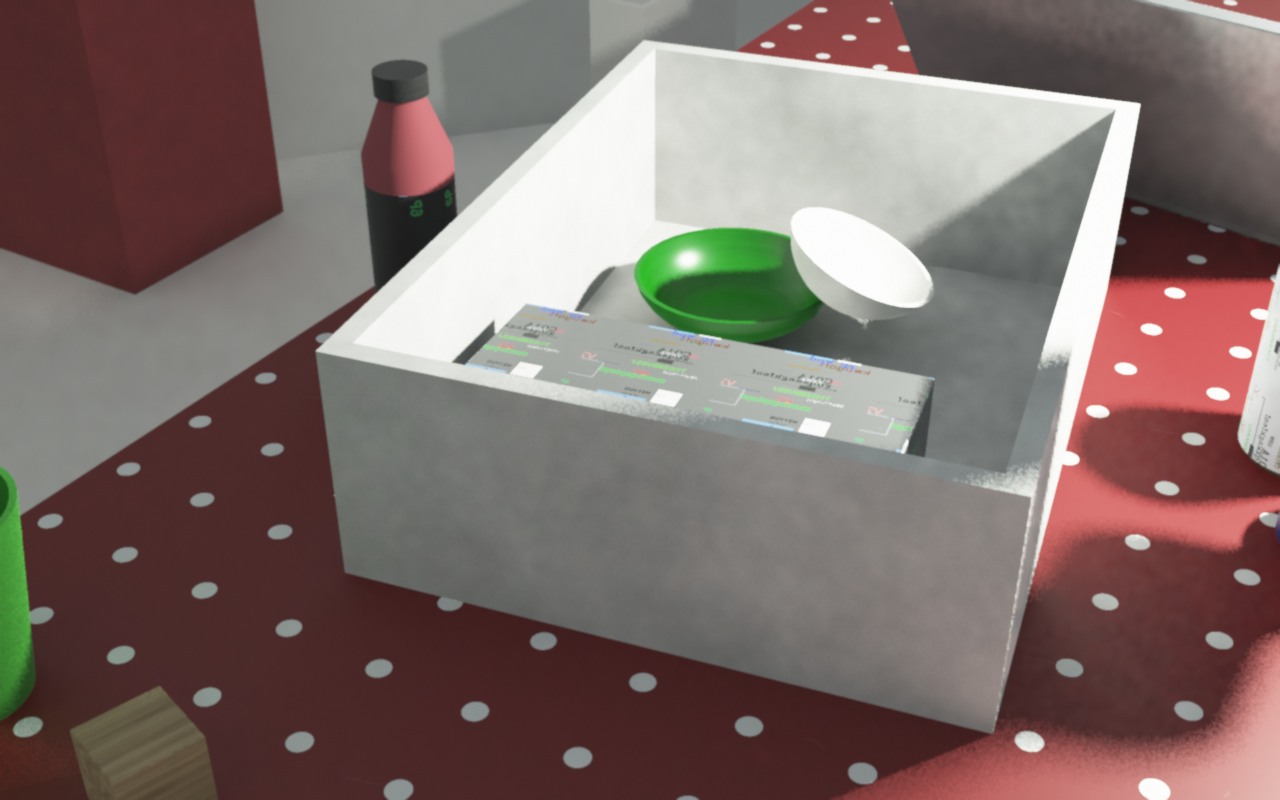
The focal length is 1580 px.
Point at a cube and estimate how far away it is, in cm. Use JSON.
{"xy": [144, 753], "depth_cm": 58.5}
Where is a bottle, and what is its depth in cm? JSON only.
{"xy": [405, 169], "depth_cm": 84.9}
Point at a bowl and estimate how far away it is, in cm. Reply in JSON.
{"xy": [727, 284], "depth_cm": 94.8}
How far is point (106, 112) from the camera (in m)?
2.569
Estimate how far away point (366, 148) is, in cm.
85.8
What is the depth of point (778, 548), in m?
0.633
